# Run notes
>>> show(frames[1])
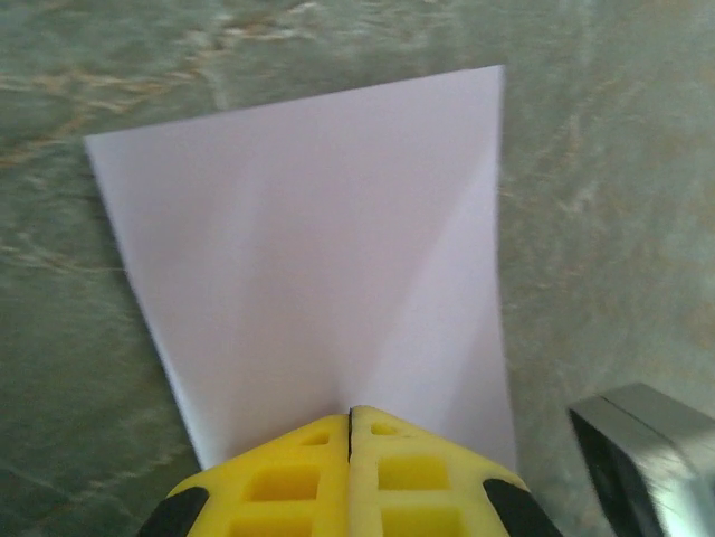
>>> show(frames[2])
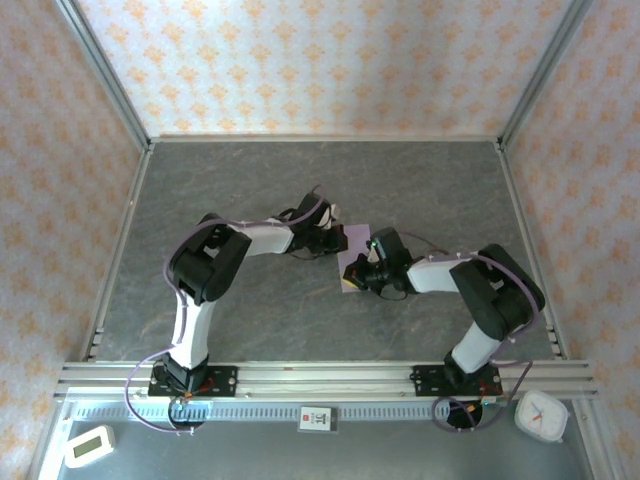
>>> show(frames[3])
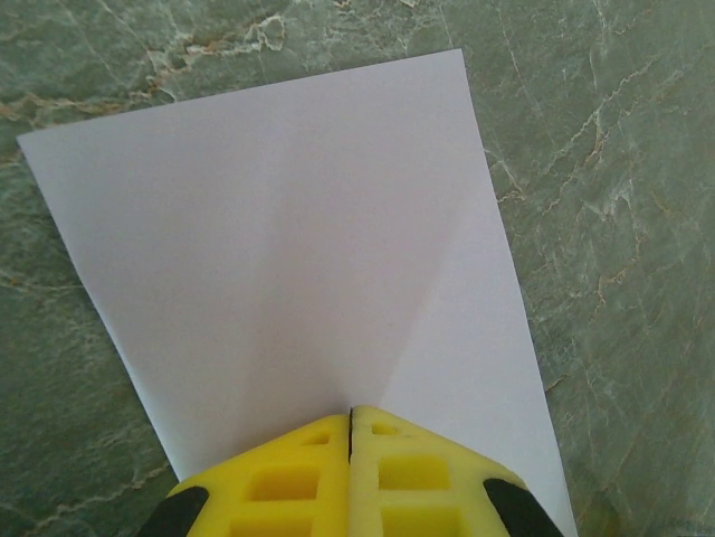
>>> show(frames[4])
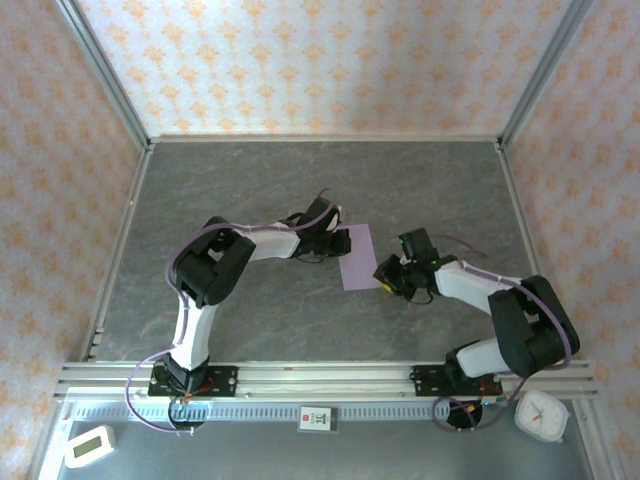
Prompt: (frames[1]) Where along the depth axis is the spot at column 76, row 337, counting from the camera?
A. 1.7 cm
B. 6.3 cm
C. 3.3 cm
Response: B

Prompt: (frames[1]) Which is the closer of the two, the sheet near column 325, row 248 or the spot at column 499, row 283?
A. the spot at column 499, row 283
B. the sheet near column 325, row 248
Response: B

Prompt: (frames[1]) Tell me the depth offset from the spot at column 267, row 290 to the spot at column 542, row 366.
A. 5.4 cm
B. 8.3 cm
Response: B

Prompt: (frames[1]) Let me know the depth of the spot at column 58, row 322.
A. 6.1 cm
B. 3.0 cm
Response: A

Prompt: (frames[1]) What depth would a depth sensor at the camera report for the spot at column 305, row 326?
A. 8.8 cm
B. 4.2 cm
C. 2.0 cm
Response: A

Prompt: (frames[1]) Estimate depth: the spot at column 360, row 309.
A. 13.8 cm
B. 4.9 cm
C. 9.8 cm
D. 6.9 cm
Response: C

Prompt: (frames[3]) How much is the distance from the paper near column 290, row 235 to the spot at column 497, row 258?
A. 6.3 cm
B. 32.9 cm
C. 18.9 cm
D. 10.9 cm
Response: A

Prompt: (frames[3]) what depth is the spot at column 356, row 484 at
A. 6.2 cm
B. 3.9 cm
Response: A

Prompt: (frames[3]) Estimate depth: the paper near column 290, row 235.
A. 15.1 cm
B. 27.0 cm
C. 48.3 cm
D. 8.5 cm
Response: D

